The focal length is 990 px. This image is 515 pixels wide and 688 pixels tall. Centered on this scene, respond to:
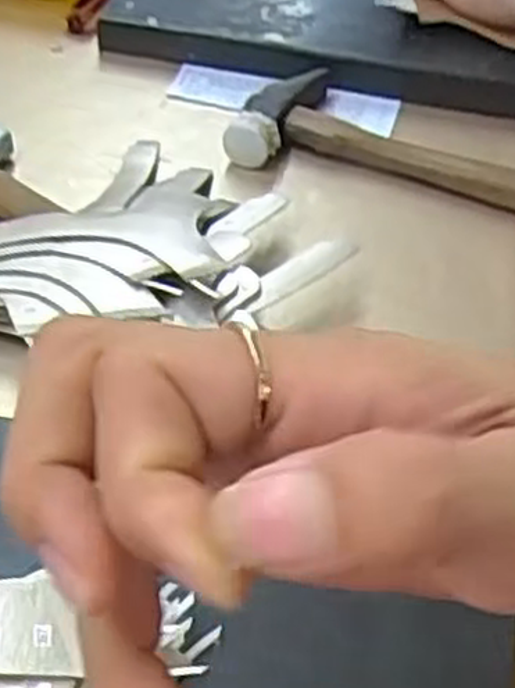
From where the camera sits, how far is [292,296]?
0.50m

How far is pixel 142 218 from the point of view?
0.49 m

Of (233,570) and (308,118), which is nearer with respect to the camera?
(233,570)

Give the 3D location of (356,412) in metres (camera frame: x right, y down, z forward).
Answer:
(0.016, 0.011, 0.156)

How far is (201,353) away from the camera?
0.500 feet

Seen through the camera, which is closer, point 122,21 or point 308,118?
point 308,118

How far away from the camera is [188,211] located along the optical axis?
1.688ft

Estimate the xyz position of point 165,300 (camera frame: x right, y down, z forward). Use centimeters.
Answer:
(-4.1, -1.8, 45.6)

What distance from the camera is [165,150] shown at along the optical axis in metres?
0.60

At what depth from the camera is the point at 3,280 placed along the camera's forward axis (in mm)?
468

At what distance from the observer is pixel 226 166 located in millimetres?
596

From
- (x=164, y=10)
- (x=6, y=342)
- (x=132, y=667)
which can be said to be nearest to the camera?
(x=132, y=667)

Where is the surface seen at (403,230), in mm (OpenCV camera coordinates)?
(81, -62, 565)

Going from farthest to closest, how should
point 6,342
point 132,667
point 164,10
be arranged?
point 164,10 > point 6,342 > point 132,667

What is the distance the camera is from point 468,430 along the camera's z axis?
0.16 metres

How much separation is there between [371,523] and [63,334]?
0.203ft

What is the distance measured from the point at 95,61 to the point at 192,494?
0.57 metres

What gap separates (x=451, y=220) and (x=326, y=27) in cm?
16.9

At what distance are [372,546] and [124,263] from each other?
1.134 ft

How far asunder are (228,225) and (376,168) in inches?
5.03

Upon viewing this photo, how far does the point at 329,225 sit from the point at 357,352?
1.352 feet

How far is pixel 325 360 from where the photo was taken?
0.16m

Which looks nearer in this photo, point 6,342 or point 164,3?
point 6,342
